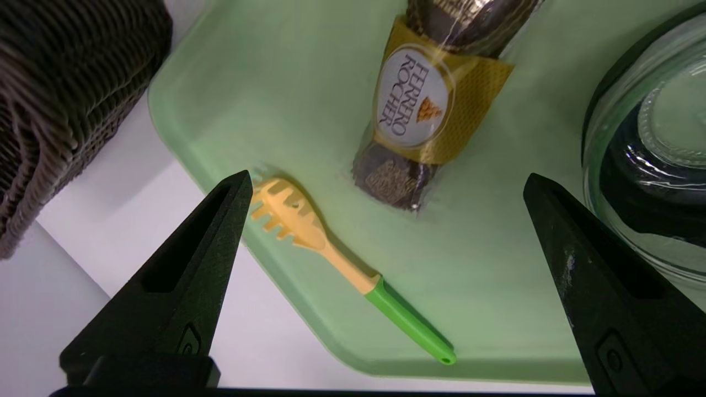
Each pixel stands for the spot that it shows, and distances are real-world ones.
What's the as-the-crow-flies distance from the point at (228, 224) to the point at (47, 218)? 55.6 cm.
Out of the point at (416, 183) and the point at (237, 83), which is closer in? The point at (416, 183).
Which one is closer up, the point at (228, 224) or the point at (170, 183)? The point at (228, 224).
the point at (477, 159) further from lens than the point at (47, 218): No.
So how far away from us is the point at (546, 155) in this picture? 15.0 cm.
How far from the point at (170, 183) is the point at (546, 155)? 27.9 cm.
